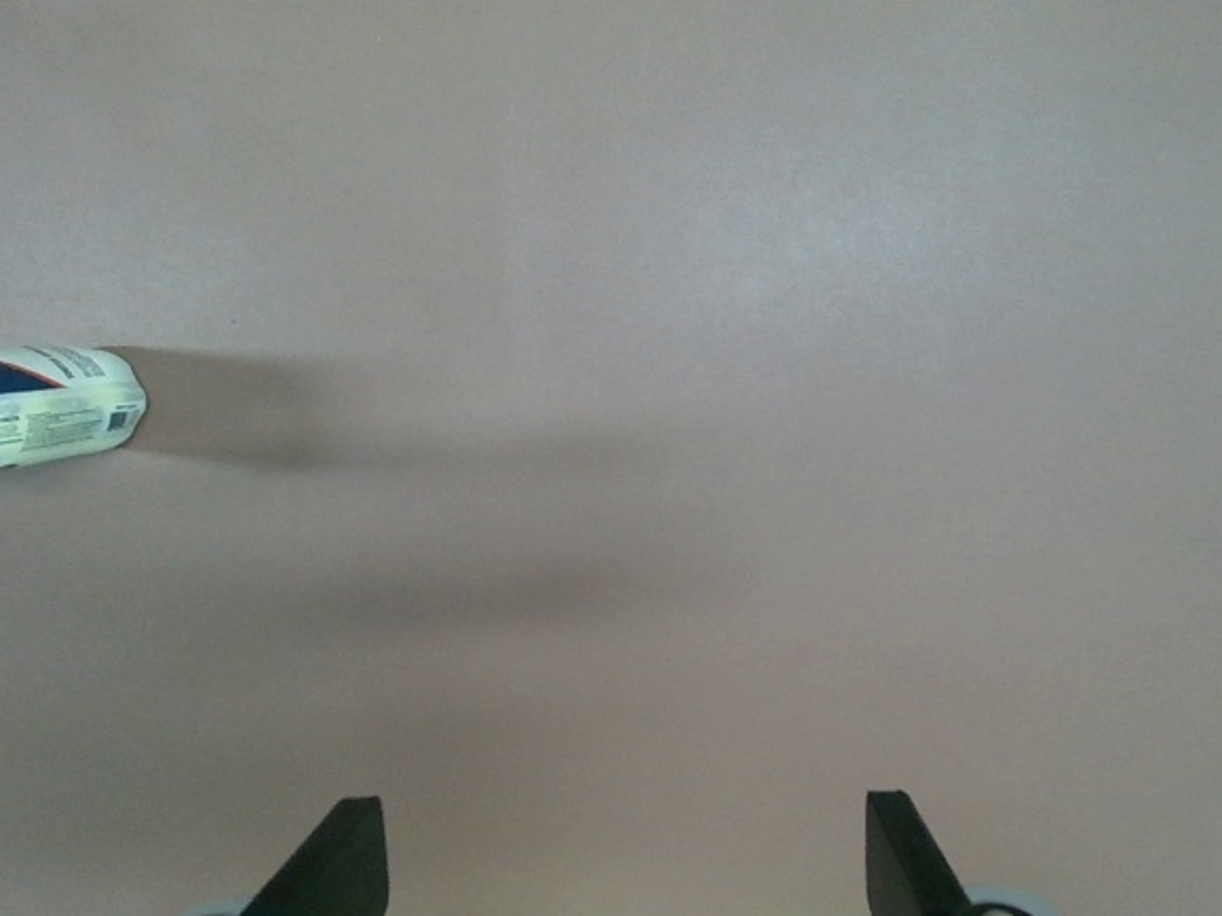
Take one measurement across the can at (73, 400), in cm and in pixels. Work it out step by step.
Real span ≈ 6.9 cm
Edge pixels: (73, 349), (73, 454)
Span in the image = 454 − 349 = 105 px
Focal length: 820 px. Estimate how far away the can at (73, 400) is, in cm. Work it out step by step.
Depth = focal length × real span / span in the image = 820 × 6.9 / 105 = 53.9 cm
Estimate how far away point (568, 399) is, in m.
0.58
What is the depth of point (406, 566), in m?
0.61
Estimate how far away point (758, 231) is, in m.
0.56
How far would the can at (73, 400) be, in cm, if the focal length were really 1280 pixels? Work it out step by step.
Depth = focal length × real span / span in the image = 1280 × 6.9 / 105 = 84.1 cm
